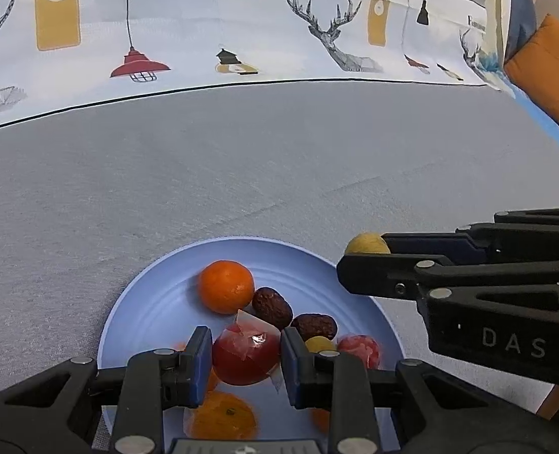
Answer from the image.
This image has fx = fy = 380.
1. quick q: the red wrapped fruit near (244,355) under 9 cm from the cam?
no
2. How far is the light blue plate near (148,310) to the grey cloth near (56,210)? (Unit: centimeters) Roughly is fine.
12 cm
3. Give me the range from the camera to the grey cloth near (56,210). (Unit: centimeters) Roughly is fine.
27 cm
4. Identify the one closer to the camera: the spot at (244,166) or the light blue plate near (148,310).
the light blue plate near (148,310)
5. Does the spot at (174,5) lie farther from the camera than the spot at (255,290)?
yes
